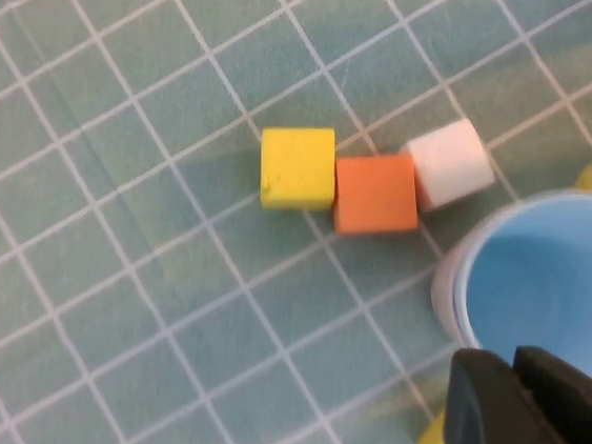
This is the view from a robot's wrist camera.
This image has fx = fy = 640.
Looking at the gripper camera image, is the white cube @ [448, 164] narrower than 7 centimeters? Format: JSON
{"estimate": true}
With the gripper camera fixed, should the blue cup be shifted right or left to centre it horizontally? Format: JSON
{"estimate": "left"}
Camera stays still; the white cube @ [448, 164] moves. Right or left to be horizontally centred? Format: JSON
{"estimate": "left"}
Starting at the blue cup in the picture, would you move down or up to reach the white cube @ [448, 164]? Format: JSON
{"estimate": "up"}
